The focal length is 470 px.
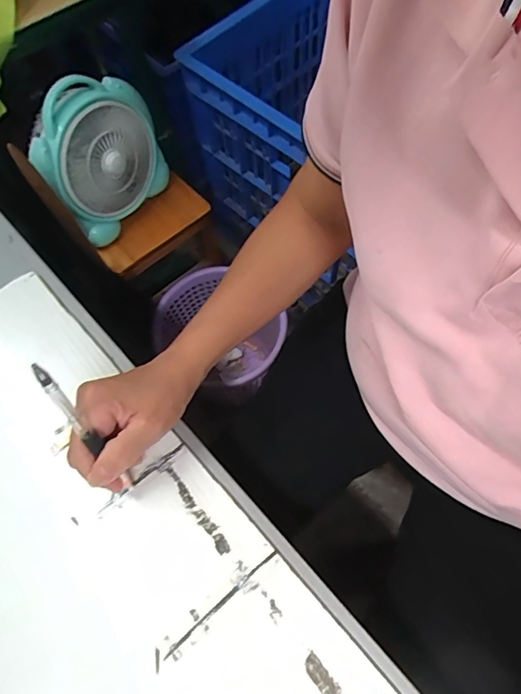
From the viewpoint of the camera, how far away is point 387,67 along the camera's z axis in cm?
24.0

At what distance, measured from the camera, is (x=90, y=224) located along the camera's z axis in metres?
0.824

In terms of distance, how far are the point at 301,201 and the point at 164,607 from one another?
0.348 metres

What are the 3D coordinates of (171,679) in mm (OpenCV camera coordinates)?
(-62, 233, 331)

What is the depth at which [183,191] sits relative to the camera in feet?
3.044

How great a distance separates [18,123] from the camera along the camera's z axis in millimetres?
743

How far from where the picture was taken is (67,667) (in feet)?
1.112

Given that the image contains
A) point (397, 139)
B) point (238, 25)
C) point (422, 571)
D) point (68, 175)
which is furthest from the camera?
point (238, 25)

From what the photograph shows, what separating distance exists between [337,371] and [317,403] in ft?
0.148

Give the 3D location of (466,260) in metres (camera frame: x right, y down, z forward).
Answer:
(0.111, -0.047, 0.257)

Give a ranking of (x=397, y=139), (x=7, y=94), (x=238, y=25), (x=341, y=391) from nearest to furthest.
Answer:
(x=397, y=139) < (x=341, y=391) < (x=7, y=94) < (x=238, y=25)

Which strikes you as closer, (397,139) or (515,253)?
(515,253)

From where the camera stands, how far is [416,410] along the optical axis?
0.366 m

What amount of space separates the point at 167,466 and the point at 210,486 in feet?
0.131

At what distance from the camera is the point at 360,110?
0.855 ft

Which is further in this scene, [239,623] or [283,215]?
[283,215]

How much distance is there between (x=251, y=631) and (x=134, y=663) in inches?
3.37

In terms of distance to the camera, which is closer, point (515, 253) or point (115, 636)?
point (515, 253)

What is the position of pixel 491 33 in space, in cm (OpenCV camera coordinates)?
(8.7, -11.8, 17.8)

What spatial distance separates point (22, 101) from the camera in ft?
2.434

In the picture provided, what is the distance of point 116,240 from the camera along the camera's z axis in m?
0.869

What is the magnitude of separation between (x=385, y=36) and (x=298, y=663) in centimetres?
38.7

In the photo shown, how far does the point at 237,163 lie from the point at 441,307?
2.549 ft
